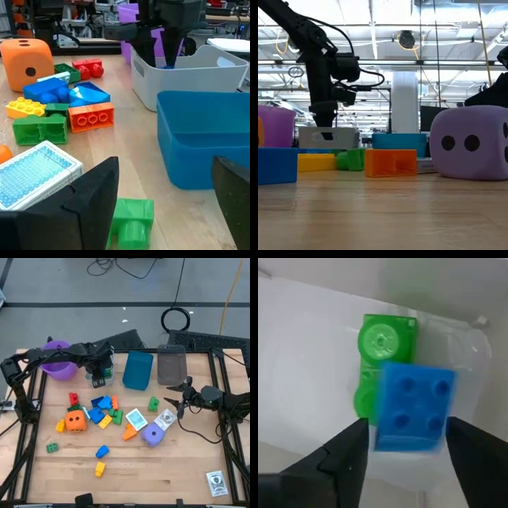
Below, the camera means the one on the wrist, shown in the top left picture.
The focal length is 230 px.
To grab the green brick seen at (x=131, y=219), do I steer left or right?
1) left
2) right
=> 1
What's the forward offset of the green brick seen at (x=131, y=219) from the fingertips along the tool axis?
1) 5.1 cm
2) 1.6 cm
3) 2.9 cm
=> 1
